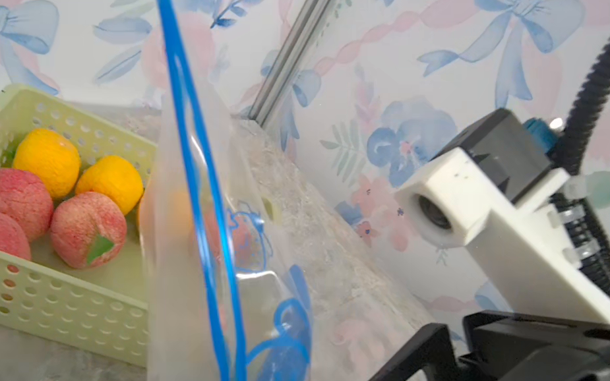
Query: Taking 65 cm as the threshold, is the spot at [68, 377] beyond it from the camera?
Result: no
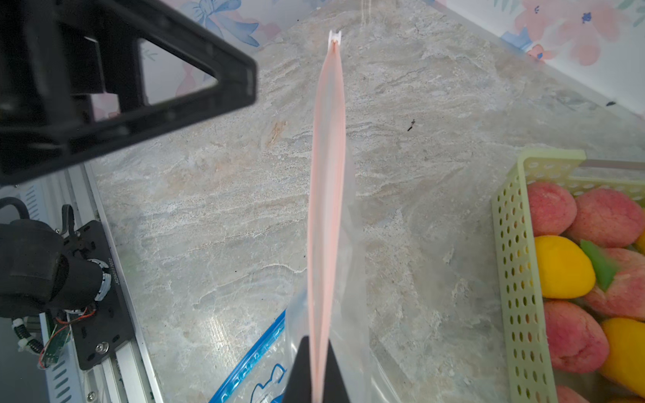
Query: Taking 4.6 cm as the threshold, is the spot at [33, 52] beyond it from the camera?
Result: yes
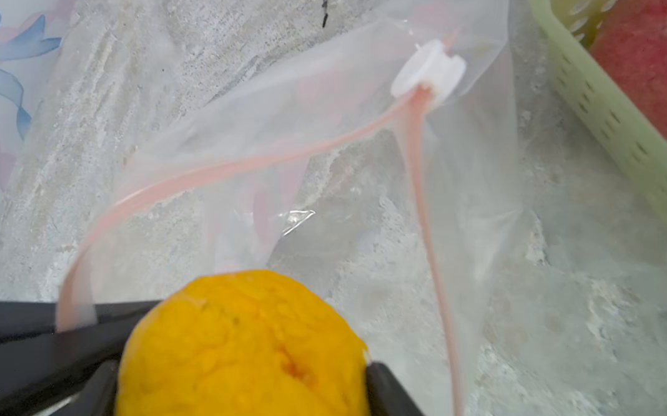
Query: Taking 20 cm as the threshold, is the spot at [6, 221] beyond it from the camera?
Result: yes
